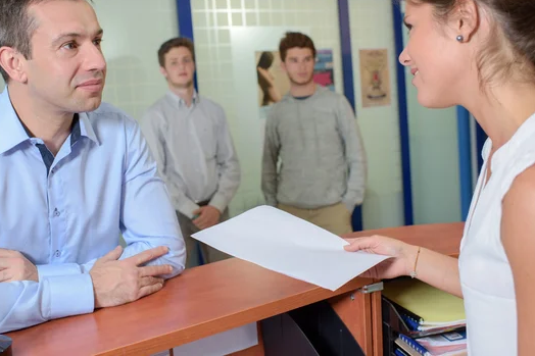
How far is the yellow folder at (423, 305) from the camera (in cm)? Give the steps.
Edge pixels: (383, 287), (465, 321)
Actual size ≈ 22.5 cm
Size in the image = √((465 − 383)² + (321 − 287)²) = 89 px
Focal length ≈ 530 px
Depth = focal length × actual size ÷ size in the image = 530 × 22.5 ÷ 89 = 134.0 cm
